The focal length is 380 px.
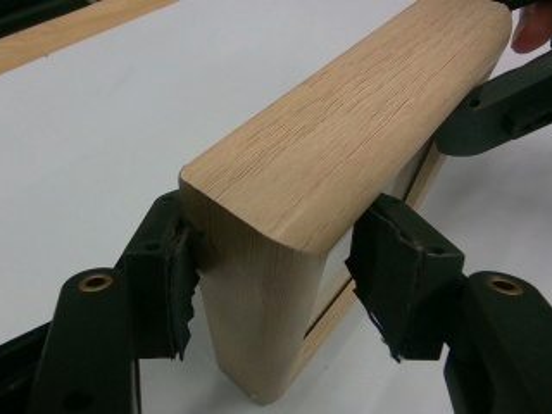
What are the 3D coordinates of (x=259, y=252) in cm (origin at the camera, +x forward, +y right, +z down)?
(7.1, -0.3, 0.9)

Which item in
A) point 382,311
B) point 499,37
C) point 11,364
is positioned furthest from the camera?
point 499,37

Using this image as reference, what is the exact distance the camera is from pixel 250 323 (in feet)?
0.303

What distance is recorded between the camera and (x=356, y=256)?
3.67 inches

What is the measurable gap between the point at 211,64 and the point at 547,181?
25.5 cm

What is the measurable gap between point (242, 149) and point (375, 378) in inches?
5.36

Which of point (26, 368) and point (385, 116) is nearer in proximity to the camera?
point (26, 368)

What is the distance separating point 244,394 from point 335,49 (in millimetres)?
292

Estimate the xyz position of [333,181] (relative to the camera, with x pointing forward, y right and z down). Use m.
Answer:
(0.075, 0.011, -0.005)

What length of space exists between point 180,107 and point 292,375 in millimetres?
201

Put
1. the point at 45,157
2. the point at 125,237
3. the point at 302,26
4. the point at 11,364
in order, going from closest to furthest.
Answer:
the point at 11,364 → the point at 125,237 → the point at 45,157 → the point at 302,26

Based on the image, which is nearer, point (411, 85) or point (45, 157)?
point (411, 85)

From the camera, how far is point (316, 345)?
0.165 meters

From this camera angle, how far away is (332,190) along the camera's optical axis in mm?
74

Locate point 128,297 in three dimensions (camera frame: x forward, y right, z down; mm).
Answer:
(63, -26, 16)

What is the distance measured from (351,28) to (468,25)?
27.7cm

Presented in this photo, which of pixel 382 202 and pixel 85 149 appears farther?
pixel 85 149

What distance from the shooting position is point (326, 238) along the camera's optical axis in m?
0.071

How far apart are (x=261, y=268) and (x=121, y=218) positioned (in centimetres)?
15.9

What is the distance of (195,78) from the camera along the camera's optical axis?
0.295 metres

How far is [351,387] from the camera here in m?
0.166

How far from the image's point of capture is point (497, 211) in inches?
9.33

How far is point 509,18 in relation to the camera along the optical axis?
0.404 ft
